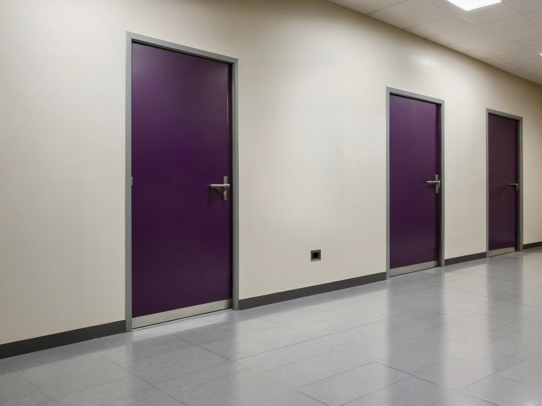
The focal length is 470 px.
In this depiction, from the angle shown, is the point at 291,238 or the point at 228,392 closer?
the point at 228,392

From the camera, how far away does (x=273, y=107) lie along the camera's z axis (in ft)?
13.7

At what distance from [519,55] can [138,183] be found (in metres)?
5.73

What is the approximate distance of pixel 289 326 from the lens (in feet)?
11.4

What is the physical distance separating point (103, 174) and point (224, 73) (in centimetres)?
137

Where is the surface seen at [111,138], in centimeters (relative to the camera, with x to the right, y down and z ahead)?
(-110, -45, 319)

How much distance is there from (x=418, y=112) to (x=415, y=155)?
0.53m

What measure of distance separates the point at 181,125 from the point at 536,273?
15.3 feet

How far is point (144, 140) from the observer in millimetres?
3392

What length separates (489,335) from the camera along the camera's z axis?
3.31 m

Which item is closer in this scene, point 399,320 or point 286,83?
point 399,320

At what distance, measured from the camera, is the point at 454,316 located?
12.5ft

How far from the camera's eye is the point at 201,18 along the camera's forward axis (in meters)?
3.69

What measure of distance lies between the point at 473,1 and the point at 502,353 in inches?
136

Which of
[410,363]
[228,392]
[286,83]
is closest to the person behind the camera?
[228,392]

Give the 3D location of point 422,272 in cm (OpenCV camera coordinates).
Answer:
(183, 84, 577)

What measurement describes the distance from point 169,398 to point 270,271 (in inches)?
79.6

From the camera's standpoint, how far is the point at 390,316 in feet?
12.4

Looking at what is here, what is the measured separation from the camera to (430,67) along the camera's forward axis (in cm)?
600

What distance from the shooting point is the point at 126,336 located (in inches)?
125

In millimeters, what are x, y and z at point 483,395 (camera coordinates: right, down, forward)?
(1015, 925, 2300)

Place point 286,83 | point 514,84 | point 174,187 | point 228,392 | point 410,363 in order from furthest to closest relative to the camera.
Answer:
point 514,84 → point 286,83 → point 174,187 → point 410,363 → point 228,392

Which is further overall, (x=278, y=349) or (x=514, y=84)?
(x=514, y=84)
